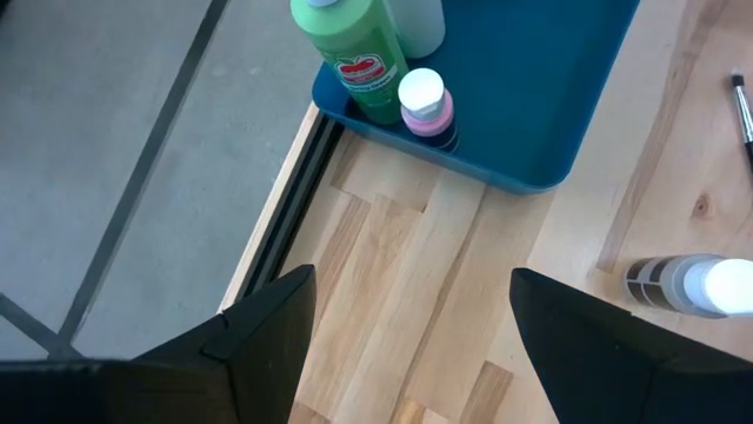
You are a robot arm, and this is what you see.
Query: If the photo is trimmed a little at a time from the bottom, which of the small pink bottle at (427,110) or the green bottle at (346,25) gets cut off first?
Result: the small pink bottle
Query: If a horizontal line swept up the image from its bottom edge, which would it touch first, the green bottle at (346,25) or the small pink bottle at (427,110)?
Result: the small pink bottle
